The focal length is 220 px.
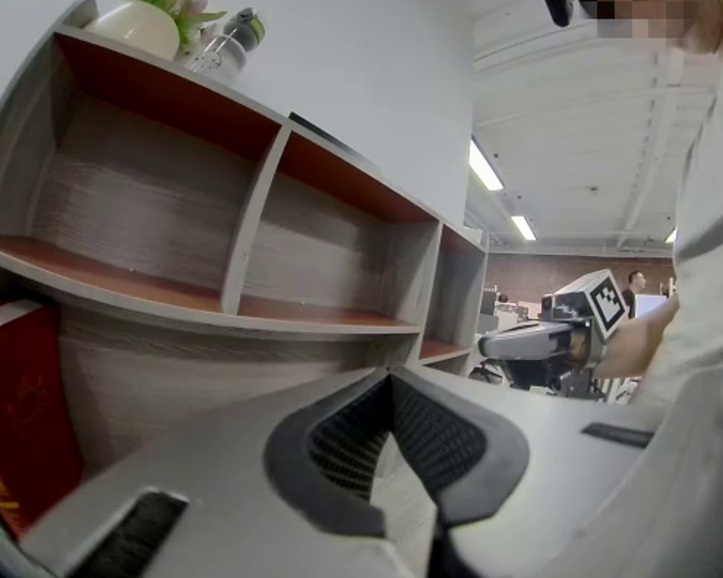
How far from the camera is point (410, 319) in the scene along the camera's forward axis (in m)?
0.413

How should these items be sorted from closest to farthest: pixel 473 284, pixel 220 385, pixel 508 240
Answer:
1. pixel 220 385
2. pixel 473 284
3. pixel 508 240

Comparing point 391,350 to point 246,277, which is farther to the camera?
point 391,350

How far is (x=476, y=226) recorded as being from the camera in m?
3.828

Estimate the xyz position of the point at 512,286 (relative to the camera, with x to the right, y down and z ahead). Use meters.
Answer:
(3.382, 0.000, 4.342)

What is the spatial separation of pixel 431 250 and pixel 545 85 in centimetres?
211.6

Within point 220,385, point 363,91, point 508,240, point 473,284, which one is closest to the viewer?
point 220,385

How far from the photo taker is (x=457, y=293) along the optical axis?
598 millimetres

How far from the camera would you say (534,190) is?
2481 millimetres

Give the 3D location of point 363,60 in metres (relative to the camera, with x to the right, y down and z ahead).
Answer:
(-0.002, -0.535, 0.361)

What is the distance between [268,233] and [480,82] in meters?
2.183

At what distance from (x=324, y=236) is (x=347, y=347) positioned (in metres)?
0.229

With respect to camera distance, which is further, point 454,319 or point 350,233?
point 454,319

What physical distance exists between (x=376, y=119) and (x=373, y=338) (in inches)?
19.47

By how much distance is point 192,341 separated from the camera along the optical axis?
0.273m

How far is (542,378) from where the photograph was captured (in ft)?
0.705

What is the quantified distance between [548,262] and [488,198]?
8.028 feet

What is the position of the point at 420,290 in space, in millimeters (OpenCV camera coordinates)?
(111, 4, 405)

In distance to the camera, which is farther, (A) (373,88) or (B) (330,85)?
(A) (373,88)

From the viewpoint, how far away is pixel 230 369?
312 millimetres

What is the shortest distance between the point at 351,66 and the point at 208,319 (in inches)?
21.92

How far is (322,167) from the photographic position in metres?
0.272

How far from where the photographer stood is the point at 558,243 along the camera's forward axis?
365.7 centimetres
